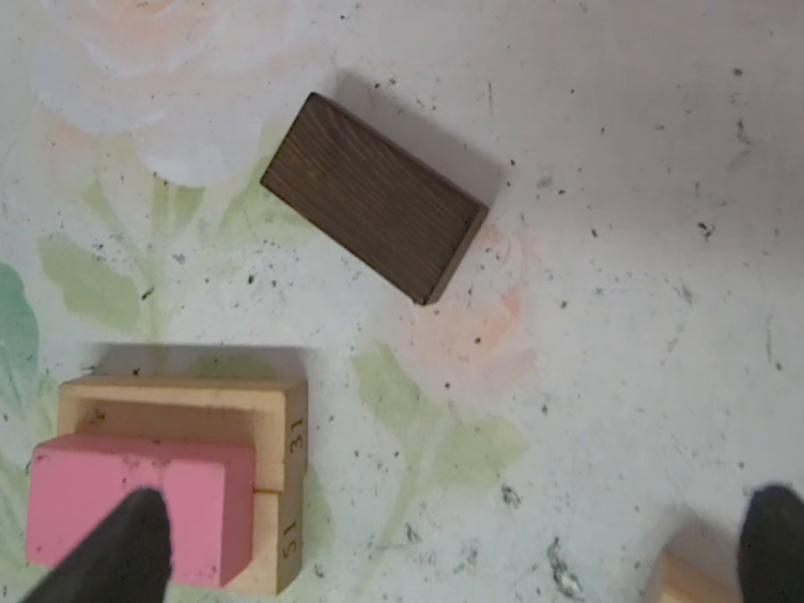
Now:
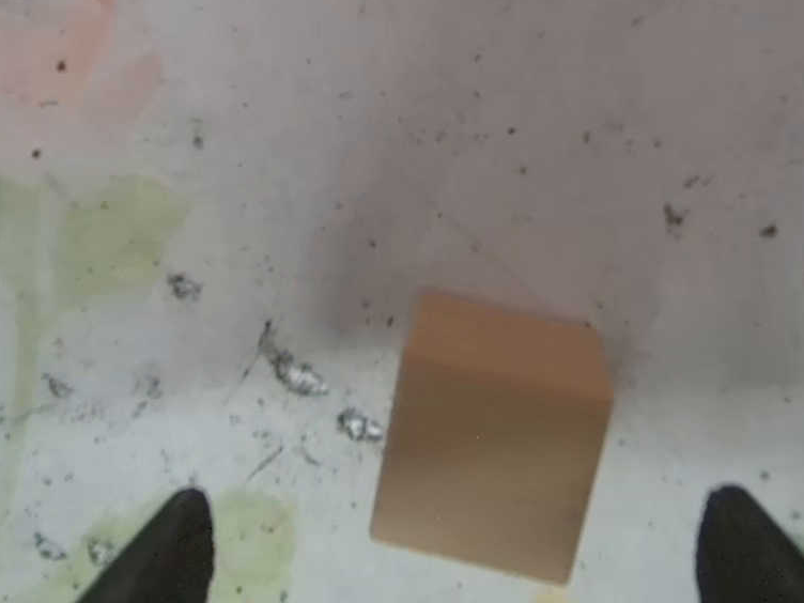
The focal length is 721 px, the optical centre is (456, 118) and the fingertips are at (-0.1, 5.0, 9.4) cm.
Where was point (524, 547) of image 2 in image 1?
out of view
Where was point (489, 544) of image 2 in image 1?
out of view
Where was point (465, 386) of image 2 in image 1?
out of view
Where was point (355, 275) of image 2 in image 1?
[621, 525]
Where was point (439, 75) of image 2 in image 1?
[702, 416]
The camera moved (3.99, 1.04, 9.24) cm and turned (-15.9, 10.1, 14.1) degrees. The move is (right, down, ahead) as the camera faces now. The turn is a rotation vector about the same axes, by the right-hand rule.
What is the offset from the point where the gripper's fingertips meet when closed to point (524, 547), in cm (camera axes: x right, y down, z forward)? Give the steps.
Same point in image 1: out of view, so can't triangulate
Estimated depth ≈ 10.1 cm
Right of the camera ≈ 1.0 cm
Down from the camera ≈ 5.6 cm
From the fingertips = (right, down, depth) - fingertips = (1.0, 5.6, 10.1) - (-0.1, 5.0, 9.4) = (1.1, 0.6, 0.7) cm
Between the fingers? yes
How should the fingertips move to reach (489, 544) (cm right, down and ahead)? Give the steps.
Same point in image 1: out of view, so can't triangulate
Estimated depth ≈ 10.2 cm
Right of the camera ≈ 0.5 cm
Down from the camera ≈ 5.6 cm
From the fingertips = (right, down, depth) - fingertips = (0.5, 5.6, 10.2) - (-0.1, 5.0, 9.4) = (0.6, 0.6, 0.8) cm
Between the fingers? yes
